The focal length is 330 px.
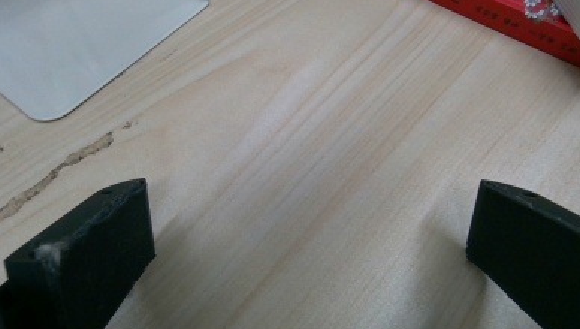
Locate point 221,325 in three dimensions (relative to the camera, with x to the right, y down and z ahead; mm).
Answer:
(-18, 43, 86)

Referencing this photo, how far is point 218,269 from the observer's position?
0.093 m

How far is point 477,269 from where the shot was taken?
3.75 inches

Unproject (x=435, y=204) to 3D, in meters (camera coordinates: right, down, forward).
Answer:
(0.046, 0.013, 0.104)

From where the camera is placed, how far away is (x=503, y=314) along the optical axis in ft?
0.294

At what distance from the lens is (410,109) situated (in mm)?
121

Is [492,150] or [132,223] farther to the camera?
[492,150]

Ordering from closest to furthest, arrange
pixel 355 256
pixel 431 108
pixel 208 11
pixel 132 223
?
pixel 132 223 → pixel 355 256 → pixel 431 108 → pixel 208 11

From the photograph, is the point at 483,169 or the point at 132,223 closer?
the point at 132,223

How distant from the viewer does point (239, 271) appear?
0.093 meters

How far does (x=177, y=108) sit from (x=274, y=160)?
0.042 meters

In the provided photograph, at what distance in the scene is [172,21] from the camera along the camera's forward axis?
0.455 ft

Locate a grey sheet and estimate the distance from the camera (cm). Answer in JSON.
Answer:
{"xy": [69, 41], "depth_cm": 13.2}

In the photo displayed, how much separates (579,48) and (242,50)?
0.132 metres

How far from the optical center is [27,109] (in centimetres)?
11.6

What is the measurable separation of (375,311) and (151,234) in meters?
0.064

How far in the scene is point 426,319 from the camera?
3.49 inches

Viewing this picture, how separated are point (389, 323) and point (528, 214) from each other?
44mm
